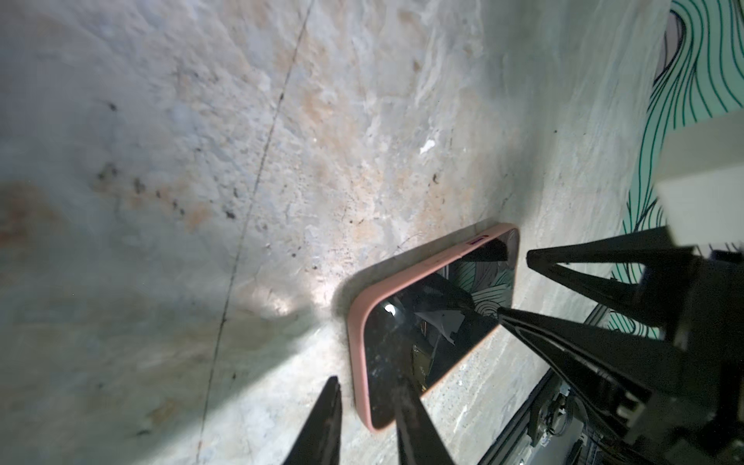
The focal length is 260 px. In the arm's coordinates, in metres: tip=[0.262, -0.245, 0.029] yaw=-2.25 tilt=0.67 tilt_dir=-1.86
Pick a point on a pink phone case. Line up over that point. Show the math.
Pink phone case: pixel (388, 286)
Where the gripper would land: (326, 350)
Error right in the picture ~ 0.026 m
Error up in the picture ~ 0.025 m
Picture right, in the arm's axes = (cos(yaw), sin(yaw)) = (cos(-2.25), sin(-2.25)) = (-0.628, -0.778)
Picture up, in the arm's axes = (-sin(yaw), cos(yaw)) = (0.778, -0.628)
Move = error right * picture right + error up * picture up = 0.026 * (-0.628, -0.778) + 0.025 * (0.778, -0.628) = (0.003, -0.036) m
New position = tip + move = (0.262, -0.245) + (0.003, -0.036) = (0.265, -0.281) m
Distance to move = sqrt(0.003**2 + (-0.036)**2) = 0.036 m
Already lined up (within 0.02 m)? 0.036 >= 0.02, so no
